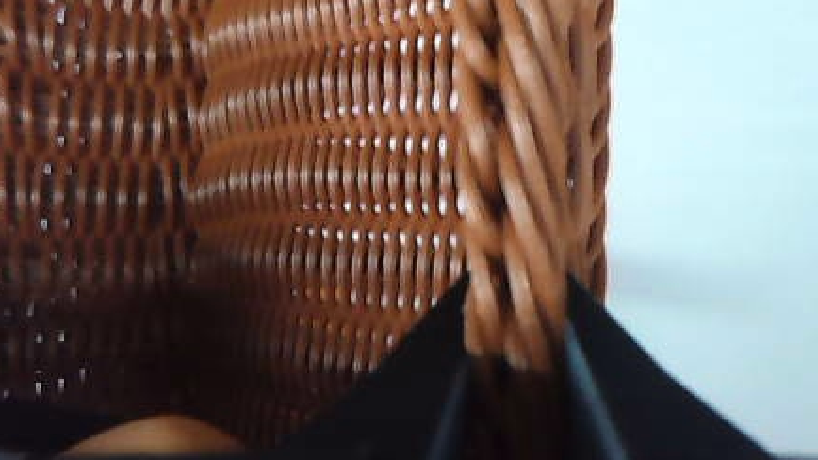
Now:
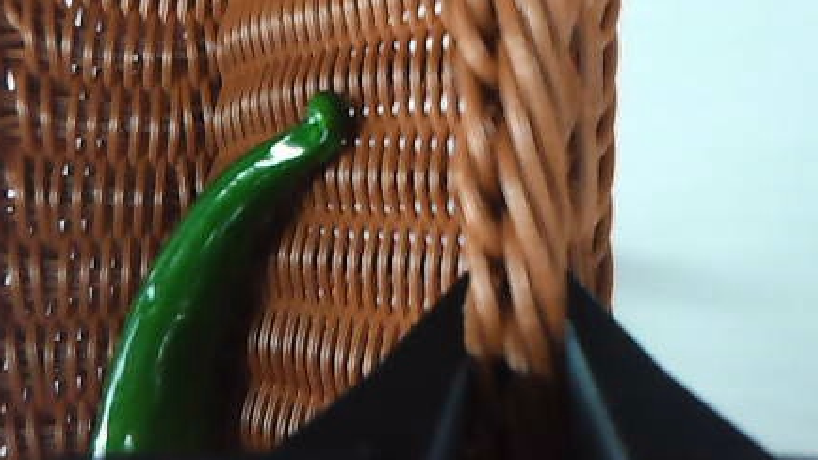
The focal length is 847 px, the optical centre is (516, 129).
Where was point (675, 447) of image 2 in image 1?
on the gripper
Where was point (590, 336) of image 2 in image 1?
on the gripper
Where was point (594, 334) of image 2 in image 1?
on the gripper
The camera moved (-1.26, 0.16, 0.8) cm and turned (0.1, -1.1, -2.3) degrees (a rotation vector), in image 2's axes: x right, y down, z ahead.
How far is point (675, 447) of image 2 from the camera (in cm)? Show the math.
Same point in image 1: it moves with the camera, so can't triangulate
Depth by eye ≈ 8.1 cm
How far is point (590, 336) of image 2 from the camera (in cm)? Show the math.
Same point in image 1: it moves with the camera, so can't triangulate
Depth by eye ≈ 10.6 cm
